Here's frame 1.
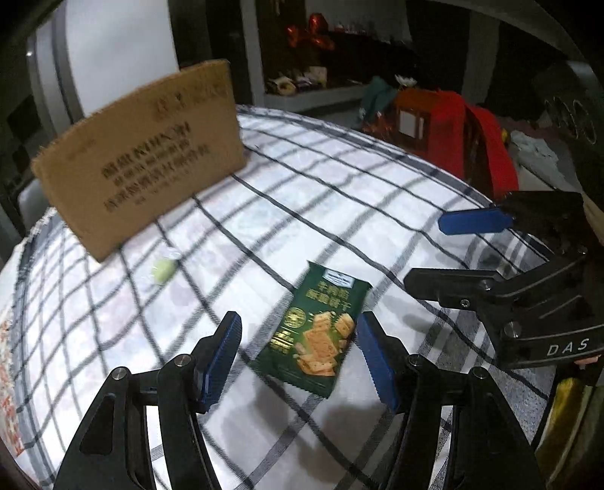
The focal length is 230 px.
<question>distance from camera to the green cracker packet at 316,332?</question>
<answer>about 0.140 metres</answer>
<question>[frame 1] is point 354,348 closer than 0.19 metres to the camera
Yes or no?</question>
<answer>yes</answer>
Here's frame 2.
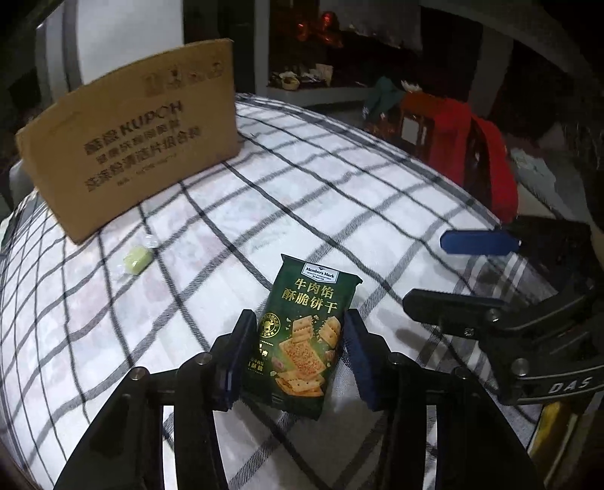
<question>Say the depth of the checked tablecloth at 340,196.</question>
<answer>about 0.219 metres</answer>
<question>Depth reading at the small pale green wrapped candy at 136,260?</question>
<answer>about 0.153 metres</answer>
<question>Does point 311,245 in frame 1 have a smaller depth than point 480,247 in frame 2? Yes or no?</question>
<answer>no</answer>
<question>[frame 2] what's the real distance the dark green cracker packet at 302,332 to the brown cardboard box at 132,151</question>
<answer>about 0.218 metres</answer>
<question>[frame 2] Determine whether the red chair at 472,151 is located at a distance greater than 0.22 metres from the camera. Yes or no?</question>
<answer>yes</answer>
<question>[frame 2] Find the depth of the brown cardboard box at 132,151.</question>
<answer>about 0.163 metres</answer>
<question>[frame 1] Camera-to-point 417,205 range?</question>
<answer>about 0.226 metres</answer>
